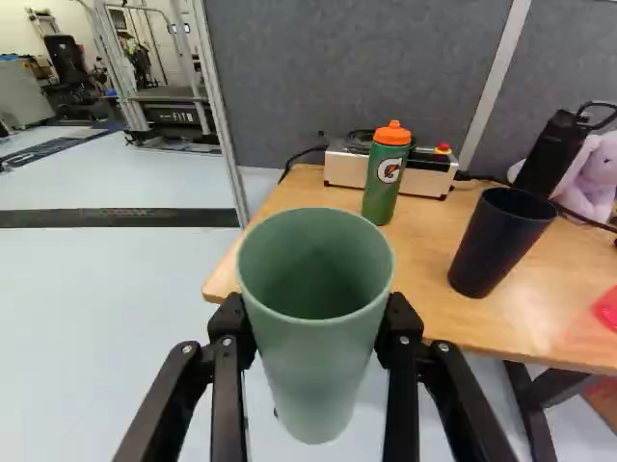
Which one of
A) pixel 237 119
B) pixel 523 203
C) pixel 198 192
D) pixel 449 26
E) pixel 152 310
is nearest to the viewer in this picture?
pixel 523 203

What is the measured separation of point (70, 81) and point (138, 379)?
589.6 cm

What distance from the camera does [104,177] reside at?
233.2cm

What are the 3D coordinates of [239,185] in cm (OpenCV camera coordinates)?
(-33.8, -24.3, 100.5)

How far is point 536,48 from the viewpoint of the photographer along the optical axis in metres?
0.55

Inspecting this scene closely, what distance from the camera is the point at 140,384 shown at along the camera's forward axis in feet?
2.92

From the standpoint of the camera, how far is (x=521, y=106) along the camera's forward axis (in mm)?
635

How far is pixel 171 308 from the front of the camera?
3.809 ft

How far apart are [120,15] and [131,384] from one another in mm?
7434

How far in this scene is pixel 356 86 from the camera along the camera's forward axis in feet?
2.29

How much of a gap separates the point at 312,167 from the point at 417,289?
578mm

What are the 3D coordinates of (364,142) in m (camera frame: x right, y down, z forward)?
(0.144, -0.293, 0.686)

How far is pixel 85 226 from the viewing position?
1685 mm

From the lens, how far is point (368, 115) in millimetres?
739

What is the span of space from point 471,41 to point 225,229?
5.223 feet

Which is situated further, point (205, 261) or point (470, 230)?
point (205, 261)

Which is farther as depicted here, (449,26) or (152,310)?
(152,310)
